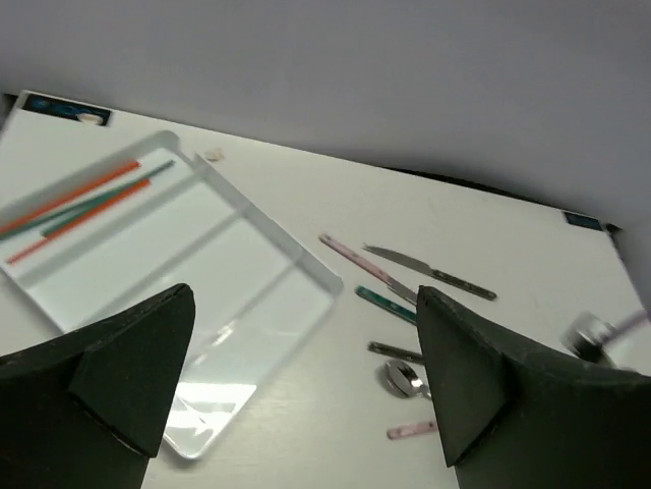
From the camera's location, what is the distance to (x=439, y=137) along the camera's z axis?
67.0 cm

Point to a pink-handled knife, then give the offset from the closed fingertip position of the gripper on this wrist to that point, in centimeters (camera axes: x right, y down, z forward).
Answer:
(356, 260), offset (6.2, 0.1, 43.7)

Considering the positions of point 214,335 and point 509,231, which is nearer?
point 214,335

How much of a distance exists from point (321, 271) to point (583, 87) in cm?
47.5

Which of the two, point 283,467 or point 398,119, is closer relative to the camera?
point 283,467

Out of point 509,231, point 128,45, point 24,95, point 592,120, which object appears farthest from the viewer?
point 509,231

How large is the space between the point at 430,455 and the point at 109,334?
1.596ft

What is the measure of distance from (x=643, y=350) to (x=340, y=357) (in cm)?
58.5

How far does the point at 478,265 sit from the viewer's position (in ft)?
2.199

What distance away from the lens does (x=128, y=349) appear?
100 mm

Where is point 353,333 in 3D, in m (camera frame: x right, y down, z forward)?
(0.047, 0.112, 0.529)

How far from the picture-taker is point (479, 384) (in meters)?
0.089

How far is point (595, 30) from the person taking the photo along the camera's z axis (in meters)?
0.508

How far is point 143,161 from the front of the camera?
55.0 cm

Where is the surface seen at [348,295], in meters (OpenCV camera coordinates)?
(0.042, 0.066, 0.555)

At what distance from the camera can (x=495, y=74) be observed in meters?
0.566

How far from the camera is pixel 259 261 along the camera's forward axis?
531 mm

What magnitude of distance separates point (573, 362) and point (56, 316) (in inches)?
18.71
